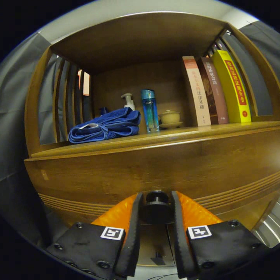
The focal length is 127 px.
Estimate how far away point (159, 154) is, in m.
0.166
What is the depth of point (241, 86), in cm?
26.1
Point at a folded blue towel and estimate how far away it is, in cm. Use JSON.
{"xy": [105, 126], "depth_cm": 27.9}
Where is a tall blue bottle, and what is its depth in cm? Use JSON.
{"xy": [150, 111], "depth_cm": 47.8}
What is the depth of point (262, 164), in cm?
16.2
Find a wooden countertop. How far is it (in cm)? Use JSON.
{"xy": [198, 132], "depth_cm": 16.9}
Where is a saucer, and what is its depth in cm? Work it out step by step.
Location: (171, 125)
Edges: (160, 126), (181, 124)
Span in the image = √((181 − 160)² + (126 − 124)²) = 21 px
Physical span ≈ 8.0 cm
Depth = focal length × physical span ÷ span in the image = 127 × 8.0 ÷ 21 = 48.4 cm
